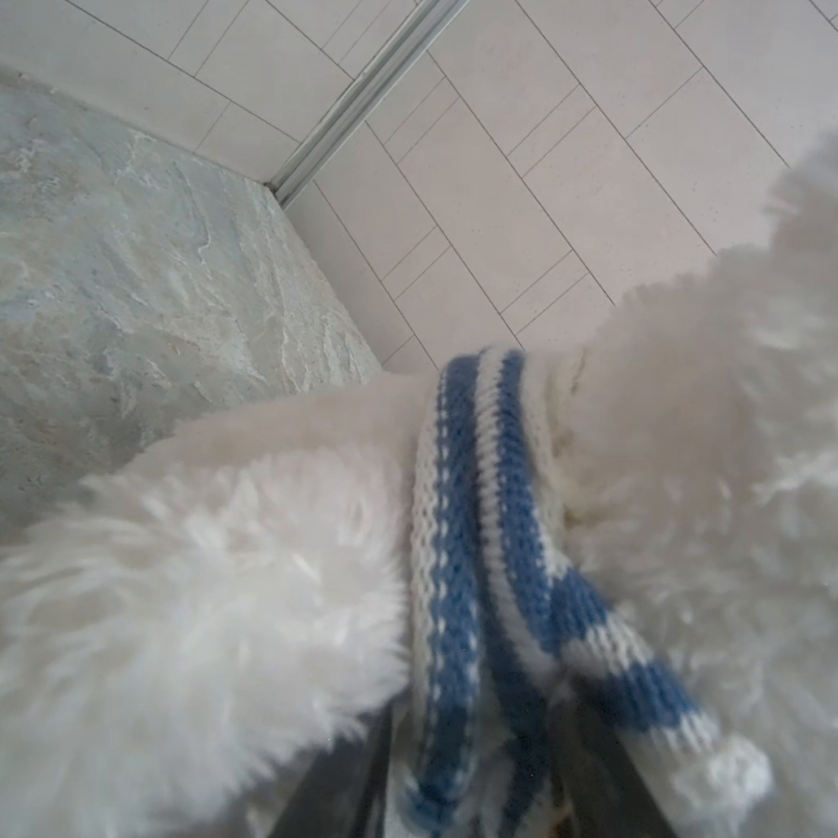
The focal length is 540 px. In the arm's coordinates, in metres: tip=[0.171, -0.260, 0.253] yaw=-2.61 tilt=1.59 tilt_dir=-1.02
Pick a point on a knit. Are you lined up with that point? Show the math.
Knit: at (514, 624)
Spot straight below the gripper: (463, 705)
Gap right in the image ≈ -0.015 m, ignoring height (the point only appears right of the landing spot because of the viewpoint)
Gap up in the image ≈ -0.008 m, ignoring height (the point only appears above the landing spot because of the viewpoint)
Image right, in the arm's axes = (cos(yaw), sin(yaw)) = (cos(-2.61), sin(-2.61)) = (-0.862, -0.507)
Image up, in the arm's axes = (-sin(yaw), cos(yaw)) = (0.507, -0.862)
Move = gap right × image right + gap up × image up = -0.015 × (-0.862, -0.507) + (-0.008) × (0.507, -0.862) = (0.009, 0.015) m
Target = tip + move = (0.171, -0.260) + (0.009, 0.015) = (0.180, -0.245) m
Length of the move = √(0.009² + 0.015²) = 0.017 m
Lined up (within 0.02 m)? 0.017 < 0.02, so yes
